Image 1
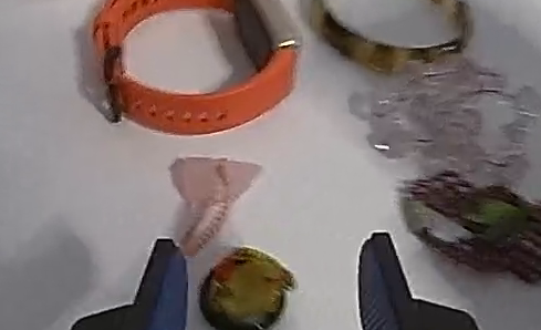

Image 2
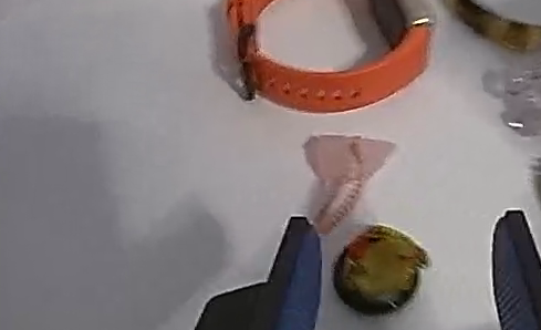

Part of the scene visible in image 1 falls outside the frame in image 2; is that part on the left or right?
right
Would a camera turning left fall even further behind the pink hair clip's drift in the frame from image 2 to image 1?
no
